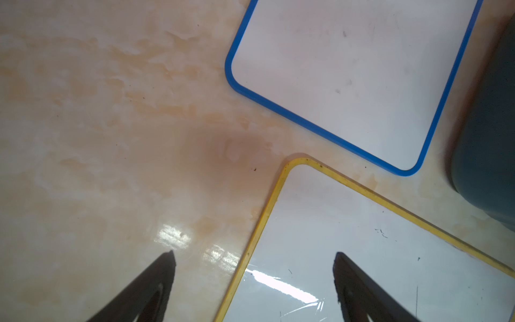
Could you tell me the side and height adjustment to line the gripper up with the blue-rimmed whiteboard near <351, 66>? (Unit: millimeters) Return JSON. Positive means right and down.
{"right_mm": 91, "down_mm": -83}
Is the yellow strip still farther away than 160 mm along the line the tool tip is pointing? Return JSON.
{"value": false}
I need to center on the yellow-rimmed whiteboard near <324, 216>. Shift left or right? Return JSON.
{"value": "right"}
